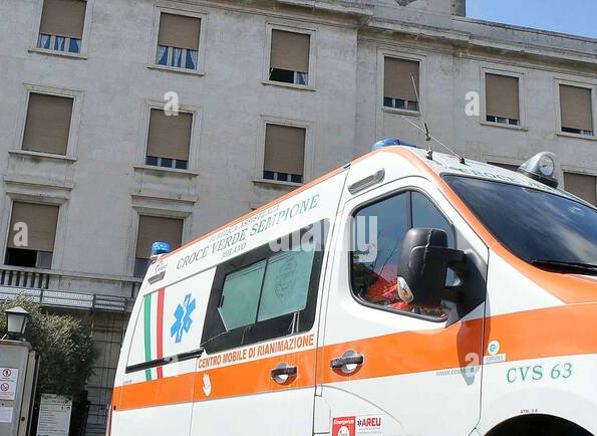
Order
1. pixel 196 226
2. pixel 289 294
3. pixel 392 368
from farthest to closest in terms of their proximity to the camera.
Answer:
pixel 196 226
pixel 289 294
pixel 392 368

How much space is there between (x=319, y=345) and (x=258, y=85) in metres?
21.4

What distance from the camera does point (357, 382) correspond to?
151 inches

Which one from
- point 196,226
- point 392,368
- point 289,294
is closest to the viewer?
point 392,368

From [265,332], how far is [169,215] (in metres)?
19.0

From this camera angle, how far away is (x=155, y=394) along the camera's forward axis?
616 centimetres

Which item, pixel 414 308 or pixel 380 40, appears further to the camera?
pixel 380 40

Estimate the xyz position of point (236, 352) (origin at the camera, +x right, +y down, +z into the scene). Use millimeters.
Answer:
(-421, 912, 5046)

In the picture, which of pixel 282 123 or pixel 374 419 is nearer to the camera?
pixel 374 419

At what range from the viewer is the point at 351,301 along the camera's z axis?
407 centimetres

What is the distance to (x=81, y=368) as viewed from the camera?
2015cm

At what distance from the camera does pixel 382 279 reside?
13.0 ft

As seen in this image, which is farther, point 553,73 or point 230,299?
point 553,73

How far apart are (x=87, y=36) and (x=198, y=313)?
68.2 ft

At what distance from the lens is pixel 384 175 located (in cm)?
432

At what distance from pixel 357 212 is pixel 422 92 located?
22.5m

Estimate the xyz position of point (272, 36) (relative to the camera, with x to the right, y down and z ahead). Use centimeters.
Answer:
(-85, -599, 2568)

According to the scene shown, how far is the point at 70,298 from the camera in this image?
21466 millimetres

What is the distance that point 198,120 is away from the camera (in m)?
24.4

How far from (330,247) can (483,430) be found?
5.49ft

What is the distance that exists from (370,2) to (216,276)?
2299 cm

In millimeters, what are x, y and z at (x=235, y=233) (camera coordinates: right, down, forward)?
(-486, 126, 5827)

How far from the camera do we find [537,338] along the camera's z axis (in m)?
2.97
